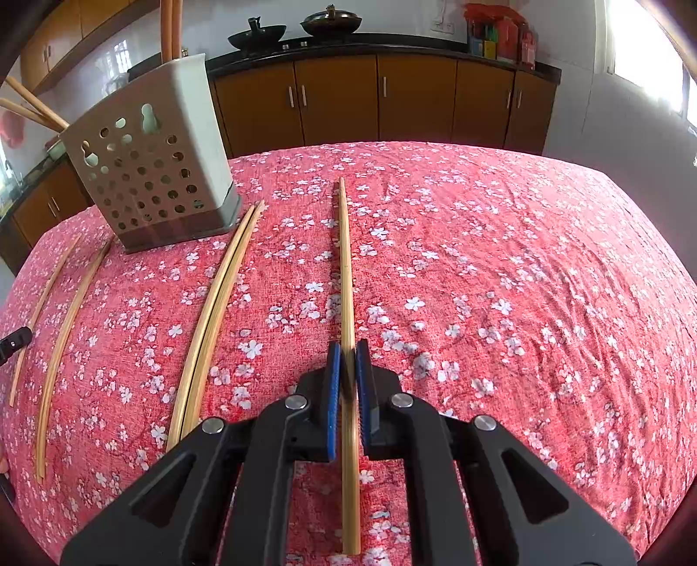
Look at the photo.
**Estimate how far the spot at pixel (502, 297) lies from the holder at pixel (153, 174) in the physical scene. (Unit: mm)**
About 252mm, straight-line.

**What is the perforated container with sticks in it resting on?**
The perforated container is on the table covered with a floral cloth.

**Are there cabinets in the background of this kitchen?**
Yes, there are.

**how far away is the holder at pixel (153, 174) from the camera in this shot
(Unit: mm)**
That's 146mm.

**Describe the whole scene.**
A gripper with dark jaws reaches over a table covered in a red cloth with white flowers, with a thin wooden stick lying between its jaws. More sticks lie to the left near a perforated holder that has sticks standing in it. Behind the table is a kitchen with brown cabinets, a black countertop with pans on it, and a bright window at the right.

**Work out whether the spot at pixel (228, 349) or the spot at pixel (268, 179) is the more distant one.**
I'd go with the spot at pixel (268, 179).

